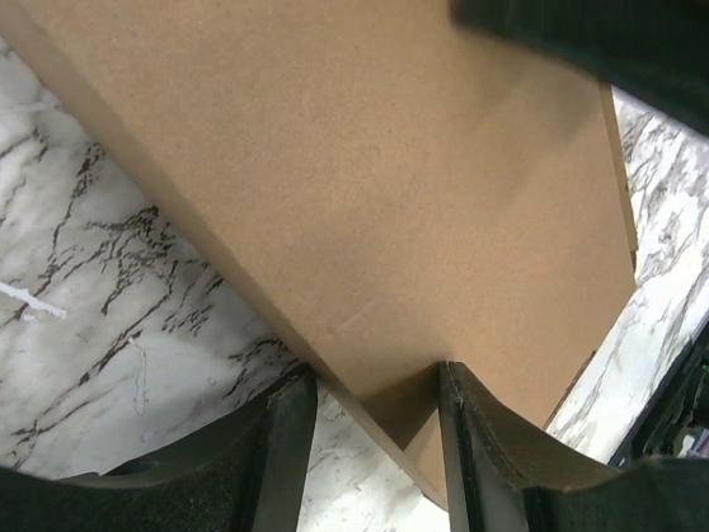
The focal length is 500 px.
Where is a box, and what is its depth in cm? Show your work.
Location: (402, 180)
Edges: (213, 262), (464, 30)
Size in pixels = sqrt((464 - 213)**2 + (262 - 30)**2) = 342 px
Real size ~ 8.1 cm
Distance = focal length * real size / size in pixels = 500 * 8.1 / 342 = 11.8 cm
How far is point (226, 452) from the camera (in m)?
0.08
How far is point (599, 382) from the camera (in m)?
0.30
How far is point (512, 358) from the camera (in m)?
0.17
